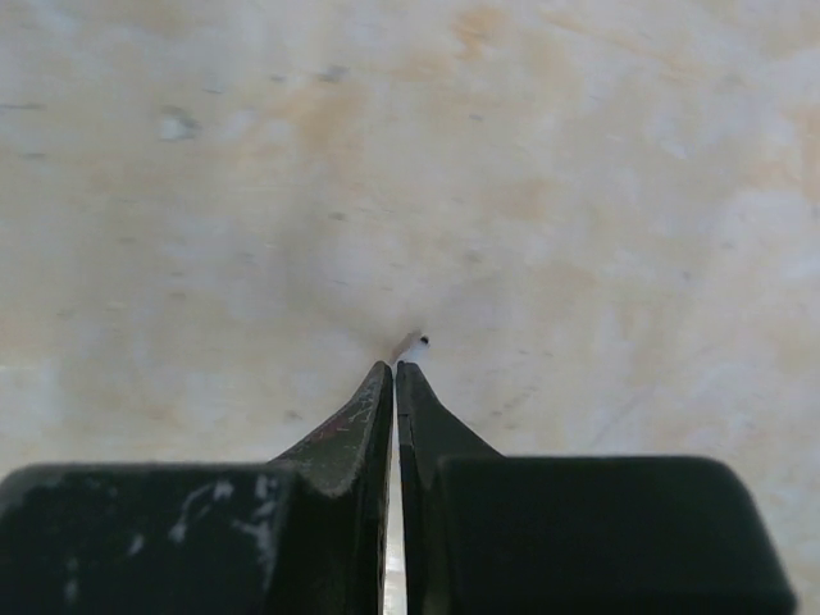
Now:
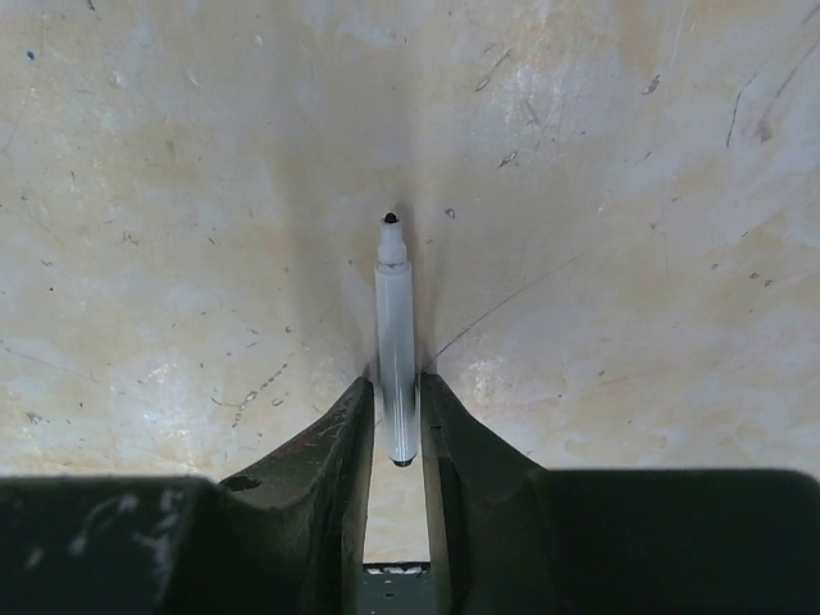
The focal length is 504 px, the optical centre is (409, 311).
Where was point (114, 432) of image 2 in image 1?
hidden
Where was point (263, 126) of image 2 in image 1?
[595, 194]
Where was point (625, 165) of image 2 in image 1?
[793, 262]
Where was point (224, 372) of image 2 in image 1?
[484, 389]
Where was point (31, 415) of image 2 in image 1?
[291, 415]
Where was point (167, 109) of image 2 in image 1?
[542, 170]
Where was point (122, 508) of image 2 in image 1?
on the gripper
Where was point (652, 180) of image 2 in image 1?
[807, 275]
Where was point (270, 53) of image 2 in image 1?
[617, 150]
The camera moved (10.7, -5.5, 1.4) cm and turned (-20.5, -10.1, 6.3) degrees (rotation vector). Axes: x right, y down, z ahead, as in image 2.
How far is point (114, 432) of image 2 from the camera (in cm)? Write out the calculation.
Match in image 1: hidden, so can't triangulate
Estimated depth ~ 15.6 cm
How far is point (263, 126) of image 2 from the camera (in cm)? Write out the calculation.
Match in image 1: (595, 194)
Lens distortion: small
With the camera's turn undone = (595, 194) rotated by (20.5, 10.1, -6.3) degrees = (723, -81)
Shift in x = 723 - 263 = 460 px
Pixels from centre = 723 - 409 = 314 px
Depth = (focal length * move right - pixels from centre * move ahead) / shift = (504 * 10.7 - 314 * 1.4) / 460 = (5392.8 - 439.6) / 460 = 4953.2 / 460 = 10.8 cm
